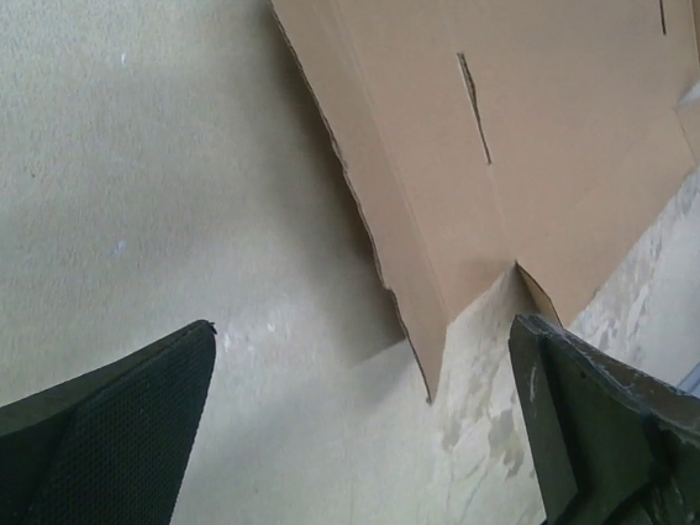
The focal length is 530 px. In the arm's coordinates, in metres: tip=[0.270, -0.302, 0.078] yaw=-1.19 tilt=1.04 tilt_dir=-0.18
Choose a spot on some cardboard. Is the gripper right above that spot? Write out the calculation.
Cardboard: pixel (504, 57)
Going straight down, the gripper lands at: (252, 300)
Error right in the picture: about 0.147 m
Error up in the picture: about 0.122 m
Picture right, in the arm's axes = (cos(yaw), sin(yaw)) = (cos(-1.19), sin(-1.19)) = (0.372, -0.928)
Picture up, in the arm's axes = (-sin(yaw), cos(yaw)) = (0.928, 0.372)
Move = error right * picture right + error up * picture up = 0.147 * (0.372, -0.928) + 0.122 * (0.928, 0.372) = (0.168, -0.091) m
Goal = tip + move = (0.270, -0.302) + (0.168, -0.091) = (0.438, -0.393) m
Length of the move = sqrt(0.168^2 + (-0.091)^2) = 0.191 m
Lined up (within 0.02 m)? 0.191 >= 0.02, so no
